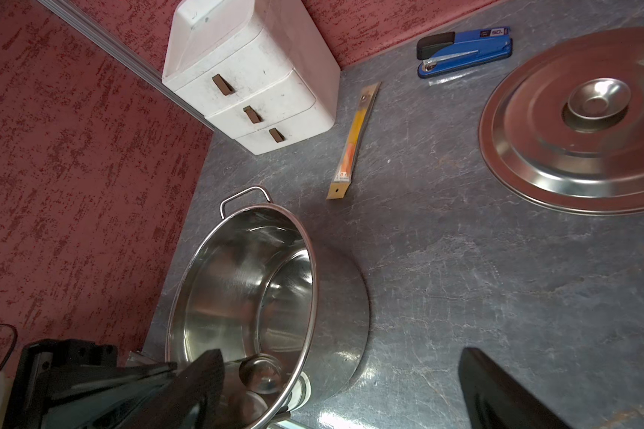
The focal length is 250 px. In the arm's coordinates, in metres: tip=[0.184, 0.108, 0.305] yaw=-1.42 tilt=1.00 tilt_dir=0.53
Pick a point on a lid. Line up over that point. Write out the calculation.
Lid: pixel (591, 130)
Where the gripper would land: (452, 353)
Offset right in the picture ≈ 0.207 m
Offset up in the picture ≈ 0.241 m
Picture right, in the arm's axes = (cos(yaw), sin(yaw)) = (cos(-1.42), sin(-1.42)) = (0.150, -0.989)
Picture up, in the arm's axes = (-sin(yaw), cos(yaw)) = (0.989, 0.150)
Move = offset right × picture right + offset up × picture up = 0.207 × (0.150, -0.989) + 0.241 × (0.989, 0.150) = (0.269, -0.169) m
New position = tip + move = (0.184, 0.108) + (0.269, -0.169) = (0.453, -0.061) m
Distance to move = √(0.269² + (-0.169)²) = 0.318 m
Lined up before moving (within 0.02 m)? 0.318 ≥ 0.02, so no
